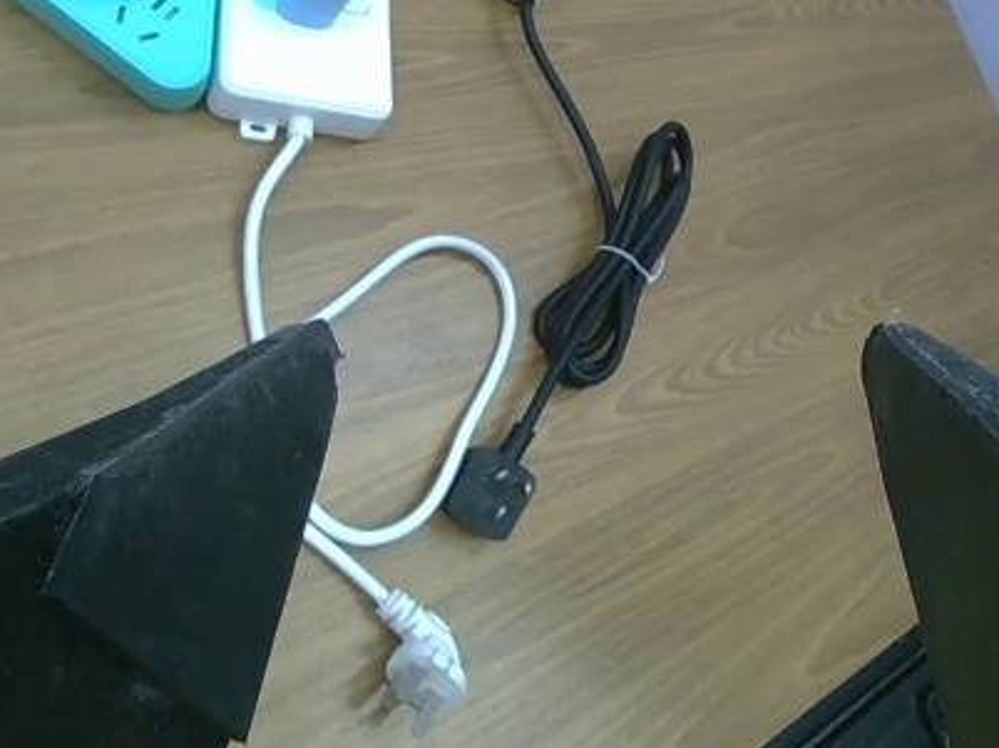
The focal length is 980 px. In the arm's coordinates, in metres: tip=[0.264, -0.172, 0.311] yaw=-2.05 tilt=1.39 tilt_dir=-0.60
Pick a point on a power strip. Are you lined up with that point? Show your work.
Power strip: at (301, 33)
Where the gripper would land if lowered straight down: (196, 569)
Offset right in the image ≈ -0.004 m
Offset up in the image ≈ 0.230 m
Image right, in the arm's axes = (cos(yaw), sin(yaw)) = (cos(-2.05), sin(-2.05)) = (-0.461, -0.887)
Image up, in the arm's axes = (-sin(yaw), cos(yaw)) = (0.887, -0.461)
Move = offset right × image right + offset up × image up = -0.004 × (-0.461, -0.887) + 0.230 × (0.887, -0.461) = (0.206, -0.102) m
Goal = tip + move = (0.264, -0.172) + (0.206, -0.102) = (0.470, -0.274) m
Length of the move = √(0.206² + (-0.102)²) = 0.230 m
Lined up (within 0.02 m)? 0.230 ≥ 0.02, so no
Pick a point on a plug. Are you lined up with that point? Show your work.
Plug: at (490, 493)
Where the gripper would land if lowered straight down: (196, 569)
Offset right in the image ≈ 0.113 m
Offset up in the image ≈ 0.038 m
Image right, in the arm's axes = (cos(yaw), sin(yaw)) = (cos(-2.05), sin(-2.05)) = (-0.461, -0.887)
Image up, in the arm's axes = (-sin(yaw), cos(yaw)) = (0.887, -0.461)
Move = offset right × image right + offset up × image up = 0.113 × (-0.461, -0.887) + 0.038 × (0.887, -0.461) = (-0.018, -0.118) m
Goal = tip + move = (0.264, -0.172) + (-0.018, -0.118) = (0.246, -0.290) m
Length of the move = √((-0.018)² + (-0.118)²) = 0.119 m
Lined up (within 0.02 m)? 0.119 ≥ 0.02, so no
